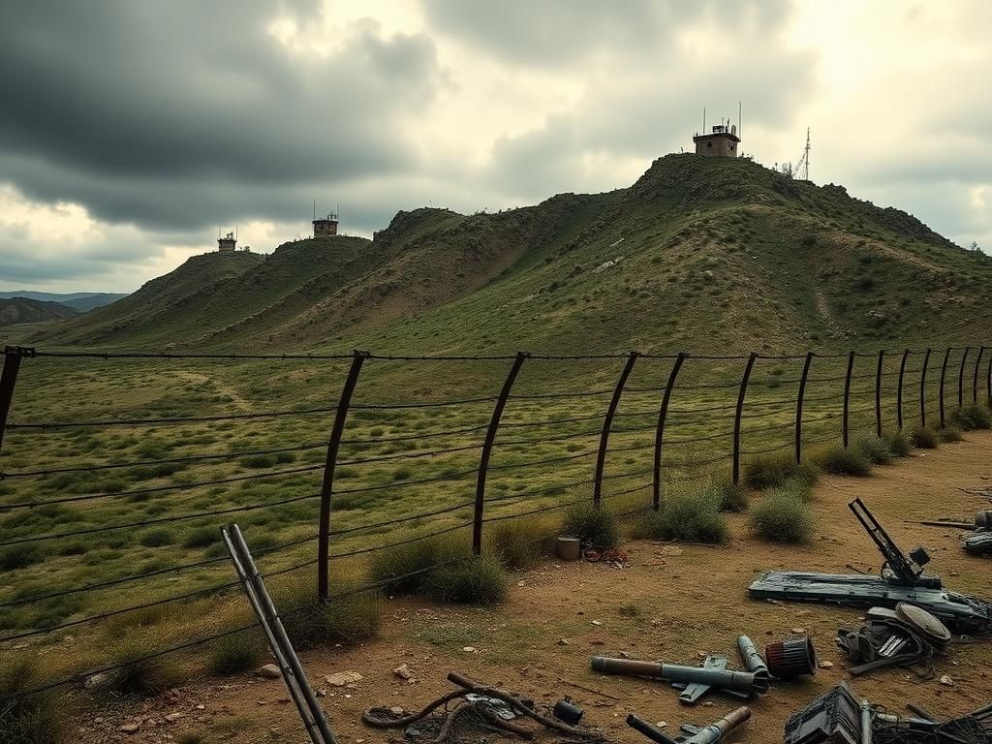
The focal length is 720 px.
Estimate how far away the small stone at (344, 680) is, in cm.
569.1
